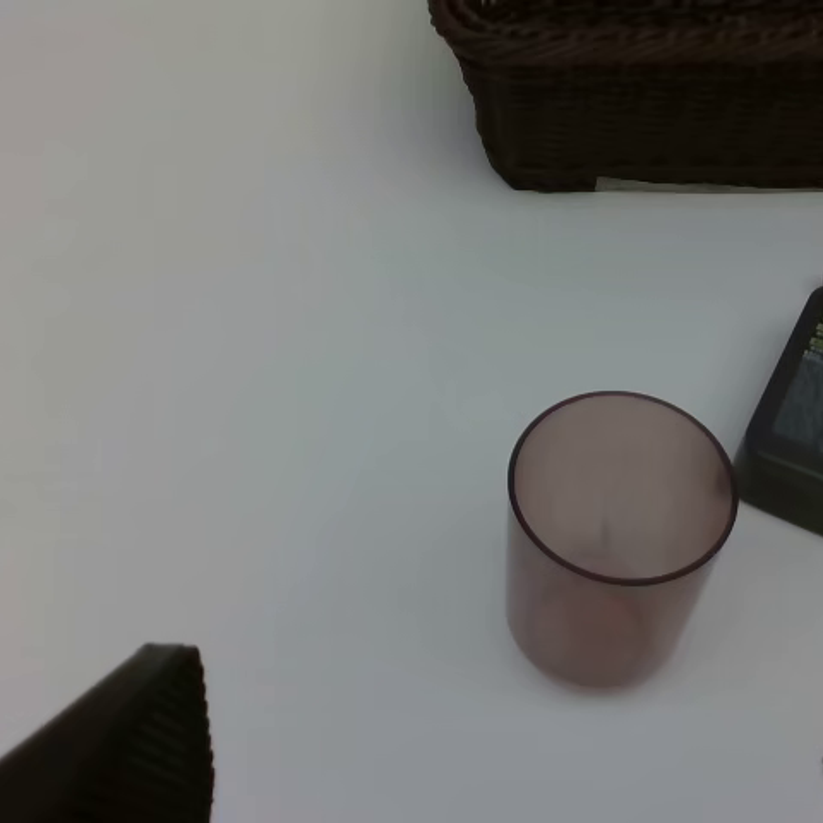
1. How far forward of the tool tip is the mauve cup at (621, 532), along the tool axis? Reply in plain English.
In the gripper's forward direction, the gap from the tips to the mauve cup at (621, 532) measures 21.6 cm.
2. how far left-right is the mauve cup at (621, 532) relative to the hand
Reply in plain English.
The side offset from the fingertips to the mauve cup at (621, 532) works out to 4.3 cm right.
